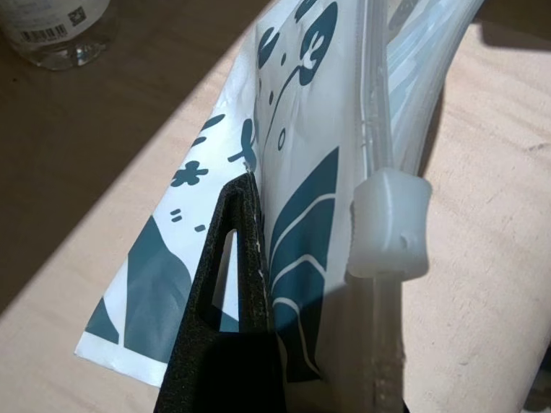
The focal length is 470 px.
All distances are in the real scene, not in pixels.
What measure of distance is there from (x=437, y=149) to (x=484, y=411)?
0.118 meters

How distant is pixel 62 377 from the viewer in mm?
194

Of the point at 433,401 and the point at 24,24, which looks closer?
the point at 433,401

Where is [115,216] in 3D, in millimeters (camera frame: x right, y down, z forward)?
(-81, 5, 228)

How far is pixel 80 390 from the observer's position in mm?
191

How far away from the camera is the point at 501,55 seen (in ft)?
0.882

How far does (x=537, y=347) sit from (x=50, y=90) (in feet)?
0.927

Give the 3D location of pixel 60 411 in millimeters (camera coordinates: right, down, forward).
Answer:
(-91, 86, 187)

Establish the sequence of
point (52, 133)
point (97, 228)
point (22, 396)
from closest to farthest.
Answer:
point (22, 396) → point (97, 228) → point (52, 133)

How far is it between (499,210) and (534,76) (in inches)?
3.31

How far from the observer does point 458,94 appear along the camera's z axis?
25.7 centimetres

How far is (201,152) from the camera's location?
226mm

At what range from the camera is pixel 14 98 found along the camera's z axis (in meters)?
0.266

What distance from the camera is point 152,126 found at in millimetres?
253

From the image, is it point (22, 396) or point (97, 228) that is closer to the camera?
point (22, 396)

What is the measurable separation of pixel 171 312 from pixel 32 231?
0.298ft

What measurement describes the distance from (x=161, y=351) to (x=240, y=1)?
218 mm

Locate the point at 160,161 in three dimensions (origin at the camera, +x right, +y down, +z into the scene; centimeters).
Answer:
(-6.1, -2.4, 24.3)

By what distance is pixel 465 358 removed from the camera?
7.86 inches

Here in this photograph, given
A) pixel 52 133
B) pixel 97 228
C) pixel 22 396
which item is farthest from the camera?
pixel 52 133

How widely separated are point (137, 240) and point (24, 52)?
0.138 meters

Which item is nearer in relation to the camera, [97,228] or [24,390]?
[24,390]

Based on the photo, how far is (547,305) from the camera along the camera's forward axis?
0.216 meters
